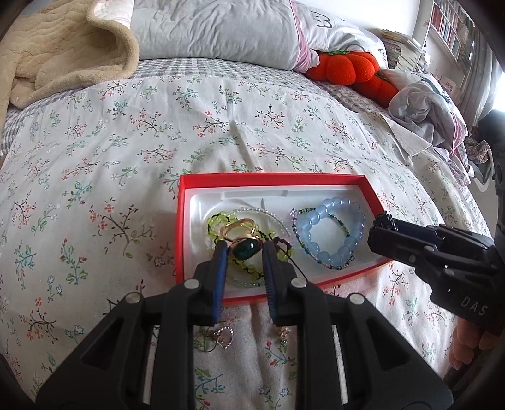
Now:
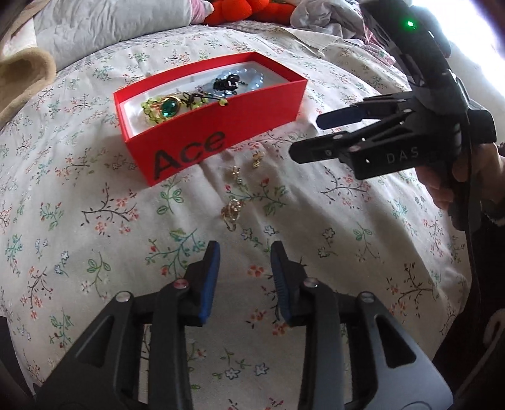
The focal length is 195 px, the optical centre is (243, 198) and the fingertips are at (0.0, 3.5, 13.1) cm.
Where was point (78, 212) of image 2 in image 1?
[103, 295]
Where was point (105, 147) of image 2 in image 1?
[153, 227]
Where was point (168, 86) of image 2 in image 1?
[253, 193]
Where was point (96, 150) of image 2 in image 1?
[142, 222]
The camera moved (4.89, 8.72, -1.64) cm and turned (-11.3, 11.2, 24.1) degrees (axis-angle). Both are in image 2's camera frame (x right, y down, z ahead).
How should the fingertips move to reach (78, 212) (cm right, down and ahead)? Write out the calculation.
Match in image 1: (103, 295)
Lens distortion: too large to triangulate
Depth by eye: about 12.6 cm
Right of the camera: about -14.7 cm
Down from the camera: about 1.2 cm
Offset = (right, down, depth) - fingertips = (-14.7, 1.2, 12.6) - (0.0, 3.5, 13.1) = (-14.7, -2.3, -0.5) cm
Between the fingers? no
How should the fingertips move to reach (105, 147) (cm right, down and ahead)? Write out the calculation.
Match in image 1: (153, 227)
Lens distortion: too large to triangulate
Depth by eye: about 16.7 cm
Right of the camera: about -15.1 cm
Down from the camera: about -5.6 cm
Offset = (right, down, depth) - fingertips = (-15.1, -5.6, 16.7) - (0.0, 3.5, 13.1) = (-15.1, -9.1, 3.6) cm
Between the fingers? no
